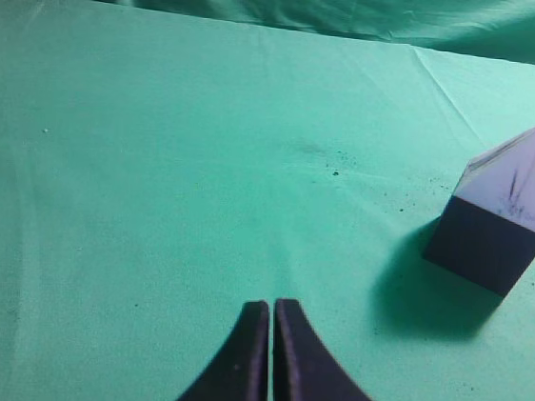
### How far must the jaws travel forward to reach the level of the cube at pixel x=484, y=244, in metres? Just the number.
0.189

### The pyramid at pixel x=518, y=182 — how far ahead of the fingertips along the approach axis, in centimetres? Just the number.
20.4

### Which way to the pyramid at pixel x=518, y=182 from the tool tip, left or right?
right

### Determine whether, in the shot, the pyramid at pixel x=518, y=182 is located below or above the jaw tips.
above

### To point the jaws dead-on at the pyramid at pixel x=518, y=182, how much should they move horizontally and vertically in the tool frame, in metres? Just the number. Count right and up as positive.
(0.166, -0.022)

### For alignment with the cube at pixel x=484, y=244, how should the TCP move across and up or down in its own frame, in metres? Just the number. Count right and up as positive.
(0.144, -0.061)

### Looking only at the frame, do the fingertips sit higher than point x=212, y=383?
yes

